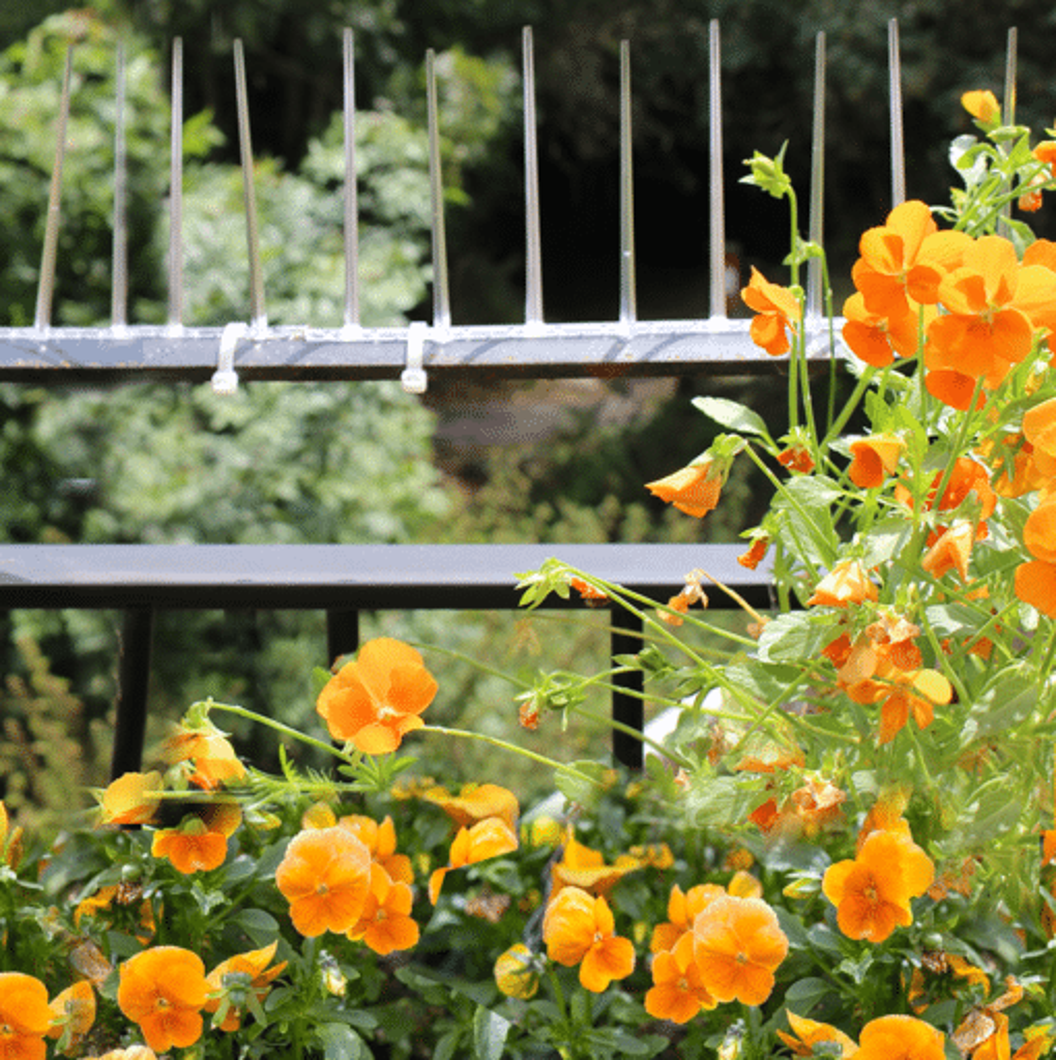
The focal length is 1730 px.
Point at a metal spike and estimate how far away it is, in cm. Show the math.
Location: (350, 191)
Endpoints: (346, 27), (353, 328)
Apparent size = √((353 - 346)² + (328 - 27)²) = 301 px
Actual size ≈ 12.9 cm
Depth = focal length · actual size / apparent size = 1730 · 12.9 / 301 = 74.1 cm
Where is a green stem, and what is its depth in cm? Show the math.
Location: (508, 748)
Endpoints: (415, 729), (601, 785)
Apparent size = √((601 - 415)² + (785 - 729)²) = 194 px
Actual size ≈ 6.1 cm
Depth = focal length · actual size / apparent size = 1730 · 6.1 / 194 = 54.4 cm
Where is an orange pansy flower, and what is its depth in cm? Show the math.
Location: (377, 696)
Endpoints: (336, 738), (419, 655)
Apparent size = √((419 - 336)² + (738 - 655)²) = 117 px
Actual size ≈ 3.6 cm
Depth = focal length · actual size / apparent size = 1730 · 3.6 / 117 = 53.2 cm
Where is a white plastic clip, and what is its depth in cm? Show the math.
Location: (415, 359)
Endpoints: (413, 392), (417, 321)
Apparent size = √((417 - 413)² + (392 - 321)²) = 71 px
Actual size ≈ 2.7 cm
Depth = focal length · actual size / apparent size = 1730 · 2.7 / 71 = 65.8 cm
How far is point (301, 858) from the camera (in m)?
0.534
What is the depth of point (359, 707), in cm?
53.7
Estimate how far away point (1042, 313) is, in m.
0.491
